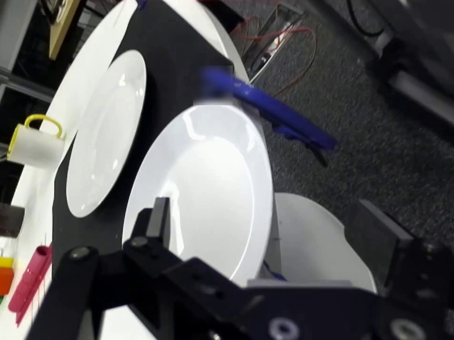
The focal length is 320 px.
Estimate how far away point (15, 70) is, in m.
4.031
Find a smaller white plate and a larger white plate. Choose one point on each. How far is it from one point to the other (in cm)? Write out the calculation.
Smaller white plate: pixel (109, 122), depth ≈ 47.8 cm
Larger white plate: pixel (205, 164), depth ≈ 27.9 cm
Gap in the image plane ≈ 15.0 cm
Depth gap = 47.8 − 27.9 = 19.9 cm
Total distance = √(gap in the image plane² + depth gap²) = √(15.0² + 19.9²) = 24.9 cm
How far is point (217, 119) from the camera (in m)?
0.264
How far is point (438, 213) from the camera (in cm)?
76.1
